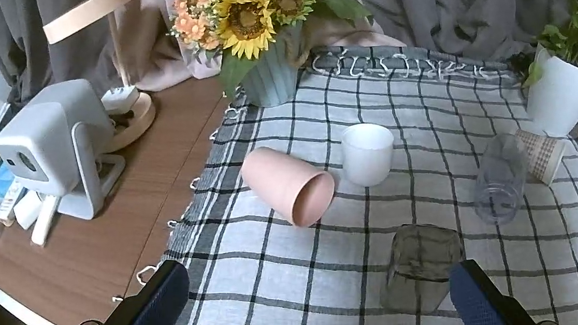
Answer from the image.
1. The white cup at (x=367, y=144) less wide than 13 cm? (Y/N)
Y.
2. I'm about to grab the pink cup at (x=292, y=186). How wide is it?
Approximately 6 cm.
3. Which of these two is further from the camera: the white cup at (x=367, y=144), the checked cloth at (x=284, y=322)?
The white cup is further.
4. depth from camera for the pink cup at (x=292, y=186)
Its depth is about 35 cm.
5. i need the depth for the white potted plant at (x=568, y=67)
Somewhere near 38 cm.
